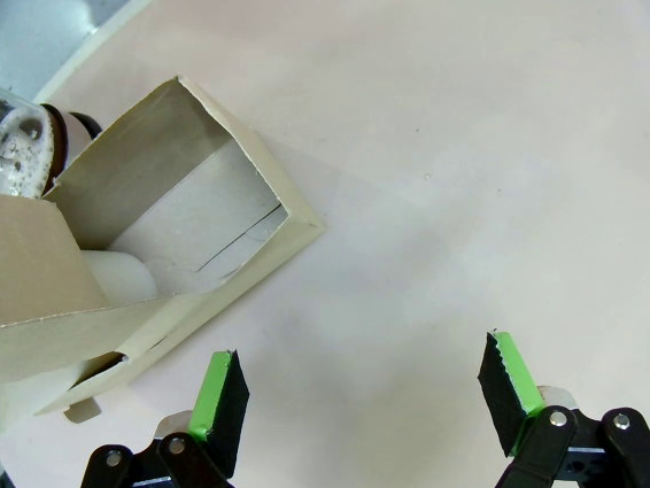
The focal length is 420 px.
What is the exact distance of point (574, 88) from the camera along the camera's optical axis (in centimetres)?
22.2

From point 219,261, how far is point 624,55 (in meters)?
0.311

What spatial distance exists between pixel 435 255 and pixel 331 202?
69 mm

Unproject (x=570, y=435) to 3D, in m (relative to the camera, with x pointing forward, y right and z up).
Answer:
(0.078, 0.057, -0.045)

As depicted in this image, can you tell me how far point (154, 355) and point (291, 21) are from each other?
0.236m

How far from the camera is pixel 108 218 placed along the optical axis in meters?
0.235

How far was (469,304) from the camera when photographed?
0.227m

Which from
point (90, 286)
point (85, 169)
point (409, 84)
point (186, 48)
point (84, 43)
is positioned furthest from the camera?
point (84, 43)

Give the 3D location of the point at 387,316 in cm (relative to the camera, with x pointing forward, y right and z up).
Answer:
(23.5, 3.6, -4.2)

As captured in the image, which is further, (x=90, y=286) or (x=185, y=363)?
(x=185, y=363)

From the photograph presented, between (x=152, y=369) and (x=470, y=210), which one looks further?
(x=152, y=369)

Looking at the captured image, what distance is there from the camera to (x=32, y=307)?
0.368 ft

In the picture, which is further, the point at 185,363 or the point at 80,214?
the point at 185,363

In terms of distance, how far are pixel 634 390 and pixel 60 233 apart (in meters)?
0.335

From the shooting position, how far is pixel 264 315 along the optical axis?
0.248 m

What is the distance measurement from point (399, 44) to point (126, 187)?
190mm

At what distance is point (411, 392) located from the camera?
9.02 inches

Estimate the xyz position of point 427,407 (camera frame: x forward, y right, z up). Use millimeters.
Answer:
(227, 60, -96)

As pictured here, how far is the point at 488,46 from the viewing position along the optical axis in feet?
0.768

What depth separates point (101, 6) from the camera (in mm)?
1446

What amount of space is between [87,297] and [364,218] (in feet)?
0.509

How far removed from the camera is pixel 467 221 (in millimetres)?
230

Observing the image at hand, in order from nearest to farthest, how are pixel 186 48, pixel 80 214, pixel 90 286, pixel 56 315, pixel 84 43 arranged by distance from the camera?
pixel 56 315
pixel 90 286
pixel 80 214
pixel 186 48
pixel 84 43
